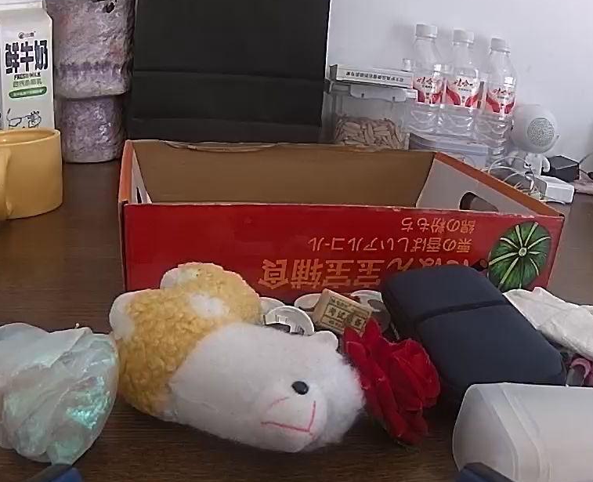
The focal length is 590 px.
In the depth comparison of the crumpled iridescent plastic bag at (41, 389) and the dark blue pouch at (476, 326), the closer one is the crumpled iridescent plastic bag.
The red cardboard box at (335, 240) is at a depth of 15.0 in.
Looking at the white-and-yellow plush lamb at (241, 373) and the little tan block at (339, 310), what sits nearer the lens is the white-and-yellow plush lamb.
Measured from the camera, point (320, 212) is 14.6 in away.
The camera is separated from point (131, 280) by 14.1 in.
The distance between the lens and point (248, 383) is 9.1 in.
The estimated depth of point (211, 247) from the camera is 14.3 in.
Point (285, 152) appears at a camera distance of 23.1 in.
